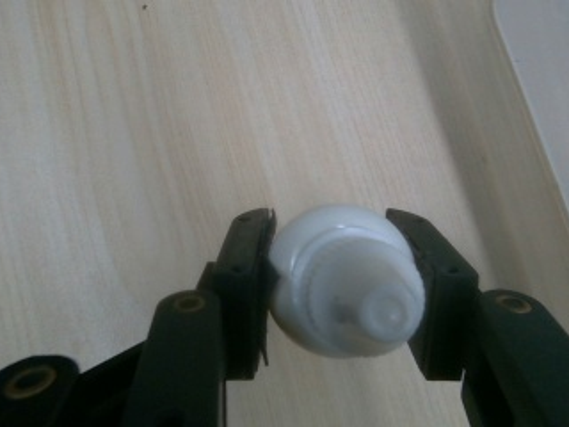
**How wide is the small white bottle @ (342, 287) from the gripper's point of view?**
29mm

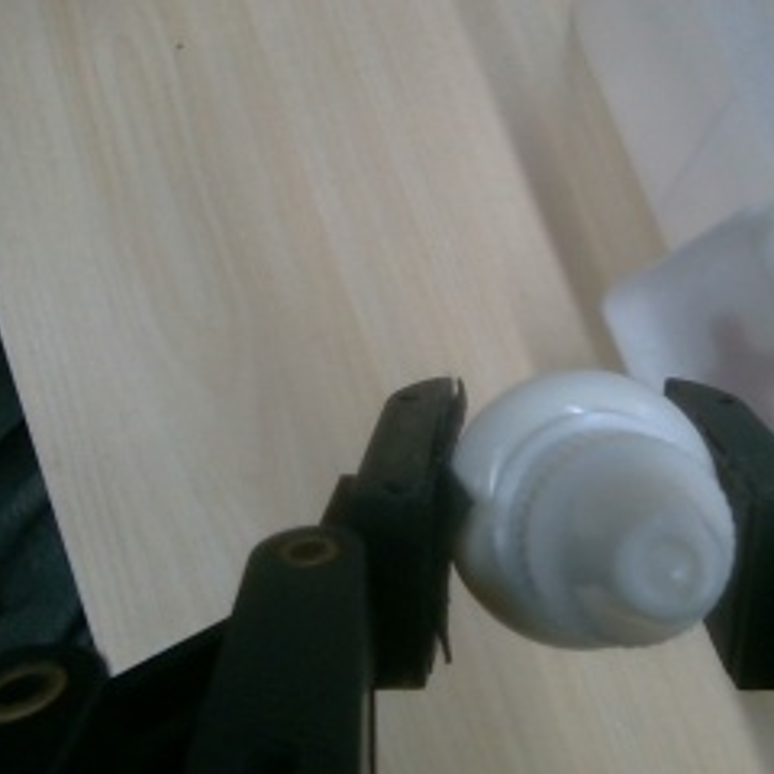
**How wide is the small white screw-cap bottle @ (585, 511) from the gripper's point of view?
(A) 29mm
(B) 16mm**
A

